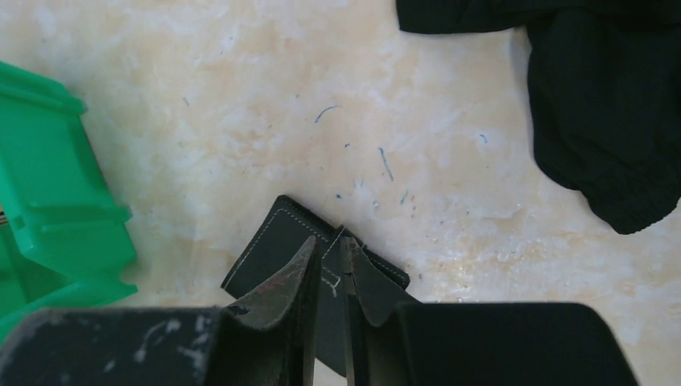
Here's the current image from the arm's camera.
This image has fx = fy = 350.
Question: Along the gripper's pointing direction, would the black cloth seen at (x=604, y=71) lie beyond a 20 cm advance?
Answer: No.

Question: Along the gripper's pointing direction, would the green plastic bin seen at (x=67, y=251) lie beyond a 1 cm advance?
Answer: Yes.

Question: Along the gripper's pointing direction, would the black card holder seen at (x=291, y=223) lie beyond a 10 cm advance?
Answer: No.

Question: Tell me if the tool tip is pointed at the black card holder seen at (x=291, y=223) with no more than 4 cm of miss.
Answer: No.

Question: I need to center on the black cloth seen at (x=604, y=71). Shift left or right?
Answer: Right.

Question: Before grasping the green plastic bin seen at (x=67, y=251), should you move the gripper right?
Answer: No.

